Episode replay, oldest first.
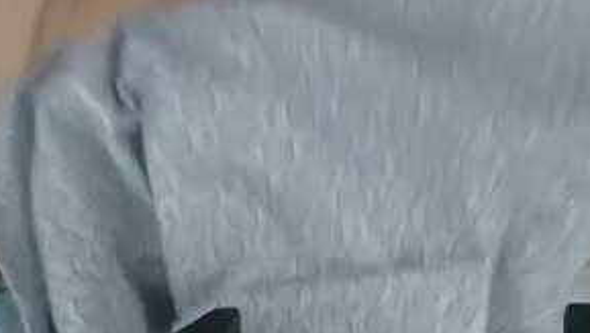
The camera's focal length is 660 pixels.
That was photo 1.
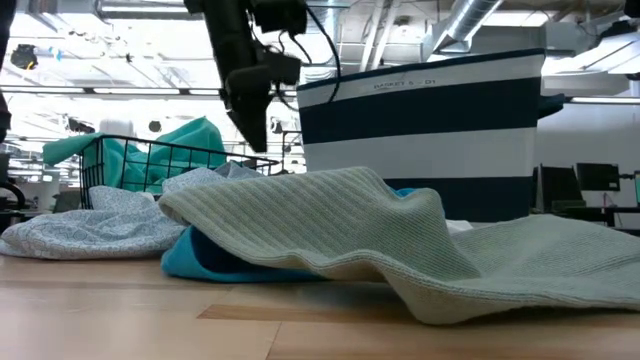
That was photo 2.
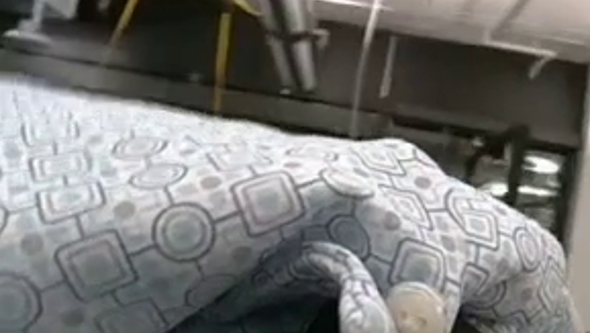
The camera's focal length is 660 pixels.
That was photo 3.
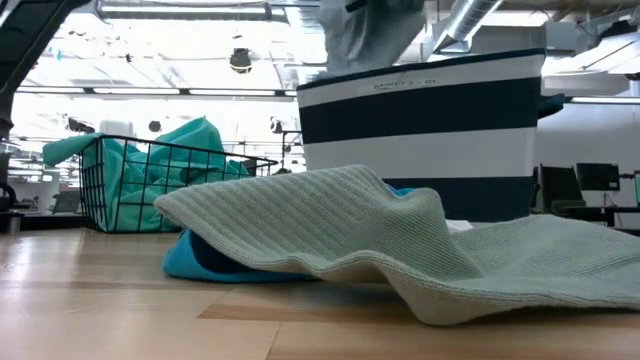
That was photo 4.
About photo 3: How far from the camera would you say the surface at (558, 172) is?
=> It's roughly 476.4 cm from the lens.
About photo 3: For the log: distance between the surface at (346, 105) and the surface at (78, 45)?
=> Roughly 197.1 cm.
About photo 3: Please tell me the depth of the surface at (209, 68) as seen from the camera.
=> I'd estimate 490.3 cm.
